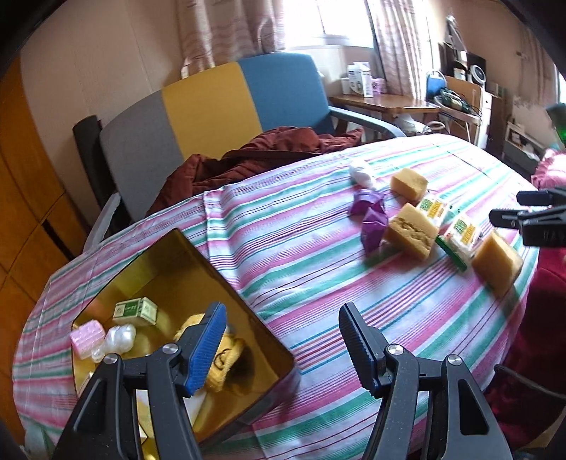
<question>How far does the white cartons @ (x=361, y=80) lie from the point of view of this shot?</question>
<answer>37.1in</answer>
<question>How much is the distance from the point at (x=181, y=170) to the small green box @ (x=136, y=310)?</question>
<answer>18.5in</answer>
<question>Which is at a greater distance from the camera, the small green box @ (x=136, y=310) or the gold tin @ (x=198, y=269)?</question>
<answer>the gold tin</answer>
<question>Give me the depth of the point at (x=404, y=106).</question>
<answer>32.2in</answer>
